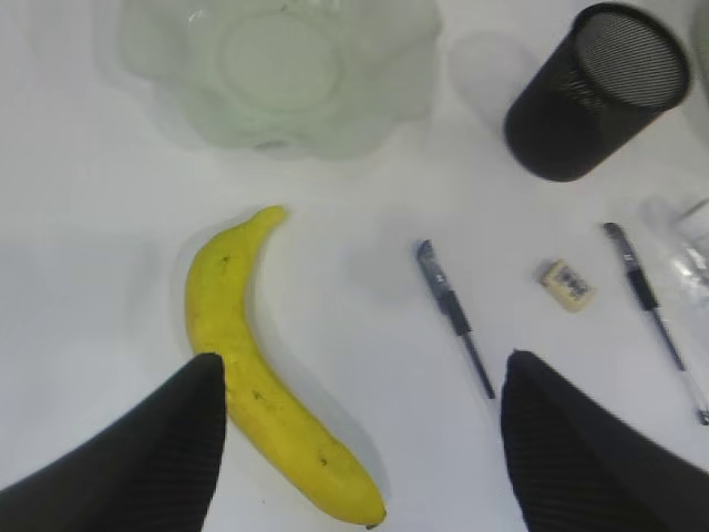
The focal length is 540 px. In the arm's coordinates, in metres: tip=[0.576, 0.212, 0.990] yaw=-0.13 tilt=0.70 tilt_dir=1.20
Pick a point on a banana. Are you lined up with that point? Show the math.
Banana: at (271, 399)
Going straight down, the gripper lands at: (290, 414)
Error right in the image ≈ -0.010 m
Error up in the image ≈ 0.008 m
Image right, in the arm's axes = (cos(yaw), sin(yaw)) = (cos(-0.13), sin(-0.13)) = (0.992, -0.130)
Image up, in the arm's axes = (-sin(yaw), cos(yaw)) = (0.130, 0.992)
Move = error right * image right + error up * image up = -0.010 * (0.992, -0.130) + 0.008 * (0.130, 0.992) = (-0.009, 0.009) m
Target = tip + move = (0.576, 0.212) + (-0.009, 0.009) = (0.567, 0.221) m
Distance to move = sqrt((-0.009)^2 + 0.009^2) = 0.013 m
Lined up (within 0.02 m)? 0.013 < 0.02, so yes
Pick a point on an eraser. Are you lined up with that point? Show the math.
Eraser: at (567, 286)
Going straight down, the gripper lands at: (290, 414)
Error right in the image ≈ 0.193 m
Error up in the image ≈ 0.089 m
Image right, in the arm's axes = (cos(yaw), sin(yaw)) = (cos(-0.13), sin(-0.13)) = (0.992, -0.130)
Image up, in the arm's axes = (-sin(yaw), cos(yaw)) = (0.130, 0.992)
Move = error right * image right + error up * image up = 0.193 * (0.992, -0.130) + 0.089 * (0.130, 0.992) = (0.203, 0.063) m
Target = tip + move = (0.576, 0.212) + (0.203, 0.063) = (0.779, 0.275) m
Distance to move = sqrt(0.203^2 + 0.063^2) = 0.213 m
Lined up (within 0.02 m)? 0.213 >= 0.02, so no
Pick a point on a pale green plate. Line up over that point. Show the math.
Pale green plate: at (276, 72)
Going straight down, the gripper lands at: (290, 414)
Error right in the image ≈ -0.017 m
Error up in the image ≈ 0.242 m
Image right, in the arm's axes = (cos(yaw), sin(yaw)) = (cos(-0.13), sin(-0.13)) = (0.992, -0.130)
Image up, in the arm's axes = (-sin(yaw), cos(yaw)) = (0.130, 0.992)
Move = error right * image right + error up * image up = -0.017 * (0.992, -0.130) + 0.242 * (0.130, 0.992) = (0.015, 0.242) m
Target = tip + move = (0.576, 0.212) + (0.015, 0.242) = (0.591, 0.454) m
Distance to move = sqrt(0.015^2 + 0.242^2) = 0.242 m
Lined up before the move (within 0.02 m)? 0.242 >= 0.02, so no
